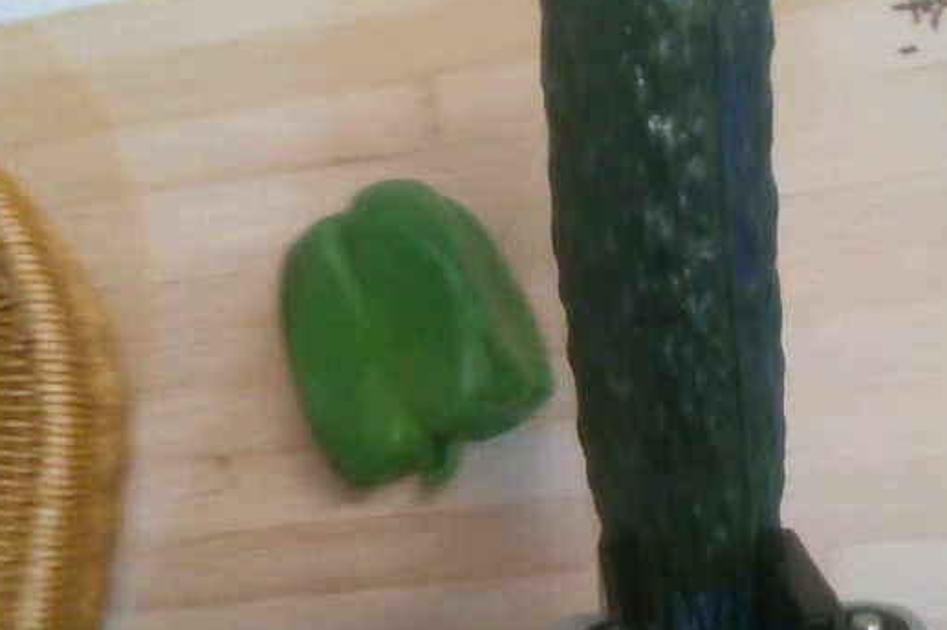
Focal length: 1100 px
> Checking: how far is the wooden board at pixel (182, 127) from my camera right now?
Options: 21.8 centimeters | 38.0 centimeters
38.0 centimeters
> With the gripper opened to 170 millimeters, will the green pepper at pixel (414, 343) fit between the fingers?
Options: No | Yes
Yes
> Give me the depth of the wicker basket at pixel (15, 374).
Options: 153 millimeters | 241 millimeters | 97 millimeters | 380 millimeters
380 millimeters
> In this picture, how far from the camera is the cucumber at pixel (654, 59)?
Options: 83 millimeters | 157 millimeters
157 millimeters
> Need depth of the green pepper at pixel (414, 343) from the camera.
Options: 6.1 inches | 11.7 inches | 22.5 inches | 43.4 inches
11.7 inches
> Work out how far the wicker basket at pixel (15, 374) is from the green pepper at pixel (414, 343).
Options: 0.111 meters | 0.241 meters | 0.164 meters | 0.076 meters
0.164 meters
